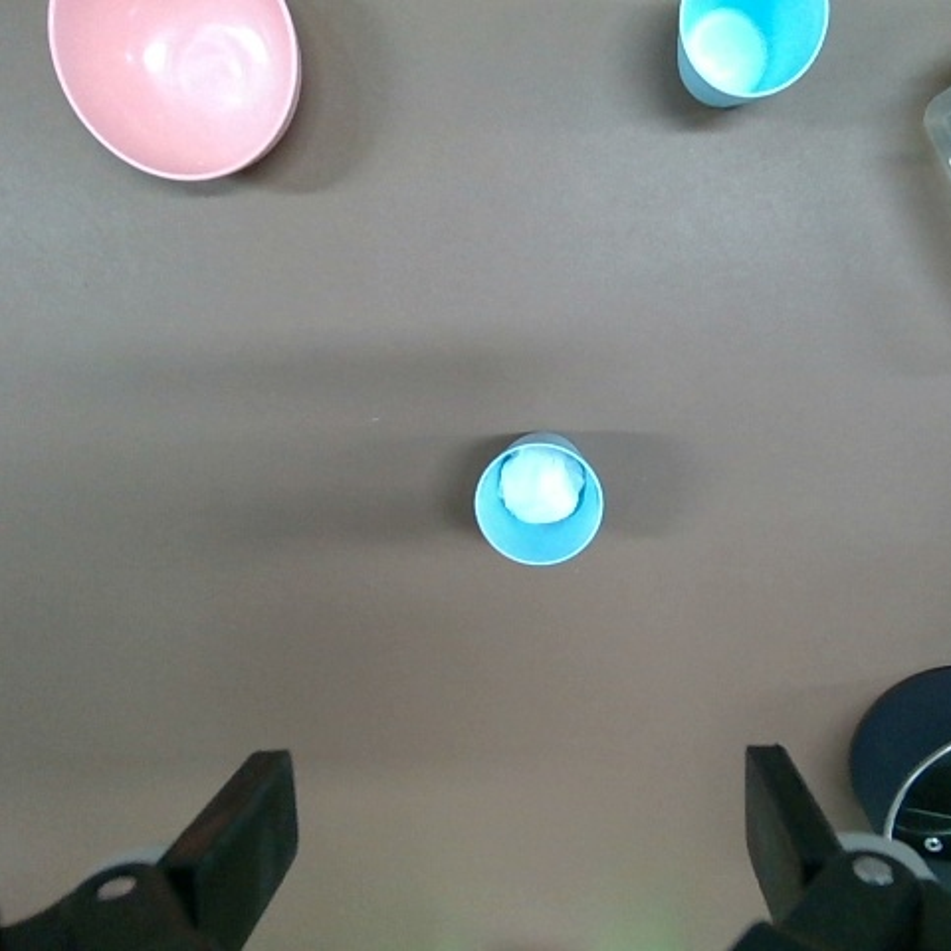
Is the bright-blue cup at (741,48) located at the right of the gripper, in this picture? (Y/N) Y
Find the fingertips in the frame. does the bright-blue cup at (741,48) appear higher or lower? higher
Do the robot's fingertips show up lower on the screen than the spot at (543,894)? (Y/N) N
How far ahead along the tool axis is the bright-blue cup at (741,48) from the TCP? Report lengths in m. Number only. 0.327
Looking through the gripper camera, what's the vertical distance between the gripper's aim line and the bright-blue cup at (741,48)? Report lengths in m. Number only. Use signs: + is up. 0.282
